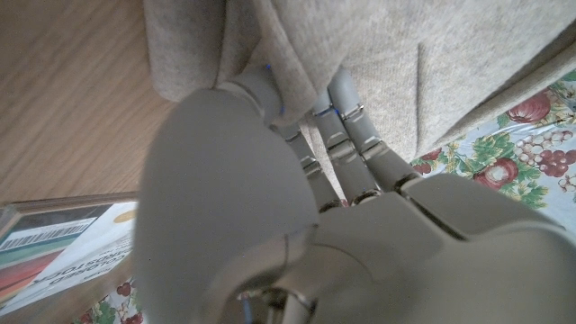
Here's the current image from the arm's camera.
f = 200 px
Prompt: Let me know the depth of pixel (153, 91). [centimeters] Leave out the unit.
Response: 15.1

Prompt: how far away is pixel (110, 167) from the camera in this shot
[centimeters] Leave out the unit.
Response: 18.9

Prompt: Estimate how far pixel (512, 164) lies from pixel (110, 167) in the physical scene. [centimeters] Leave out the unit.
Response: 74.0

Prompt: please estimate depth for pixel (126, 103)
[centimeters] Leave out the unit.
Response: 14.6

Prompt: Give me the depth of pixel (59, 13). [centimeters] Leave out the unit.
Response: 9.1

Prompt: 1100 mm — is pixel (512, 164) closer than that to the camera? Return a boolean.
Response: True

